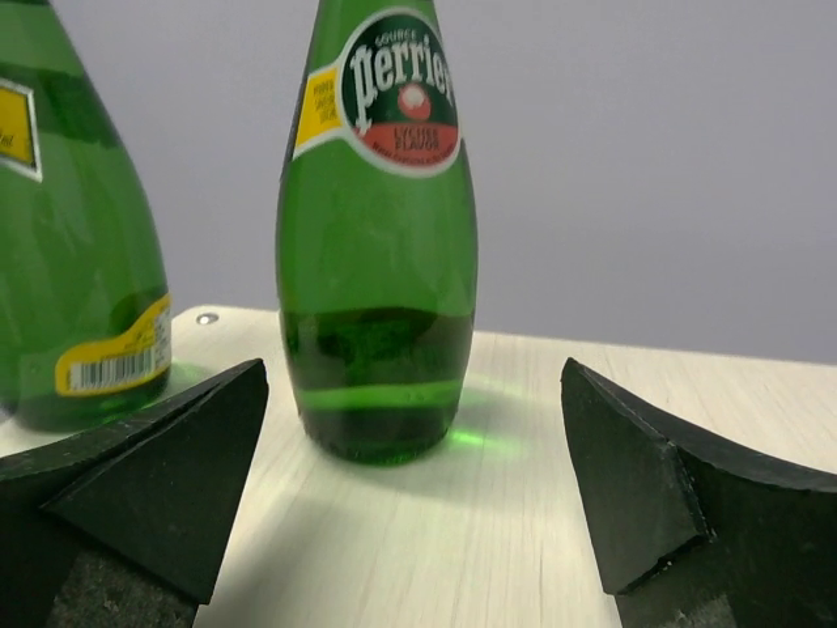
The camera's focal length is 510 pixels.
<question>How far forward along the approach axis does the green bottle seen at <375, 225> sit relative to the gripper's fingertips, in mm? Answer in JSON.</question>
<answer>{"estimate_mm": 31}</answer>
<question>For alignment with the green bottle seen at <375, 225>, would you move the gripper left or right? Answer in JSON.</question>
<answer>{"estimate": "left"}</answer>
